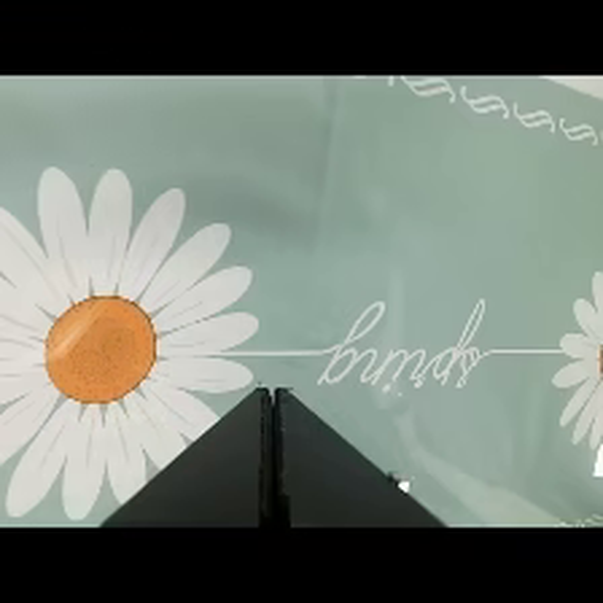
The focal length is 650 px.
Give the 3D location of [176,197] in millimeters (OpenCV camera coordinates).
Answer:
(-36, -39, 223)

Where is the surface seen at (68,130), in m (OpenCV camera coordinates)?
(-0.066, -0.056, 0.200)

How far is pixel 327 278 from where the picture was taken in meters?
0.264

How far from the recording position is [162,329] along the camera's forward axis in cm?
23.0

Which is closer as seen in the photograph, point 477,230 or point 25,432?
point 25,432

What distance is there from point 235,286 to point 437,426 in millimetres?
138

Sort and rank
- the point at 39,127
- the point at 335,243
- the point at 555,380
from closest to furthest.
1. the point at 39,127
2. the point at 335,243
3. the point at 555,380

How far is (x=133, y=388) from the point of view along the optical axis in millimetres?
228

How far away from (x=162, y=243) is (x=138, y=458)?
0.079 metres

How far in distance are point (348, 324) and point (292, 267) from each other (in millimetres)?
39

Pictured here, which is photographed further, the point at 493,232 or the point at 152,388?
the point at 493,232

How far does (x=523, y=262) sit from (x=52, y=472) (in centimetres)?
24.0

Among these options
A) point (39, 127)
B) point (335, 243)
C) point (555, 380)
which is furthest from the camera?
point (555, 380)

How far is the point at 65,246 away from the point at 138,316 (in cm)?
3.4

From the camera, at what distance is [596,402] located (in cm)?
38.9

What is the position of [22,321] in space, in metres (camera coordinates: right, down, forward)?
(-0.081, 0.003, 0.204)

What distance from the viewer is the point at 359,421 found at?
290 millimetres

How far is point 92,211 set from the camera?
0.209m

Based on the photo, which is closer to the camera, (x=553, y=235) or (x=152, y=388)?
(x=152, y=388)

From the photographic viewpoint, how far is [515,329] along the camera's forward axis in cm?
33.4

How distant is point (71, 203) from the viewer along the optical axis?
20.5cm

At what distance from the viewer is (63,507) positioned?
22.4cm
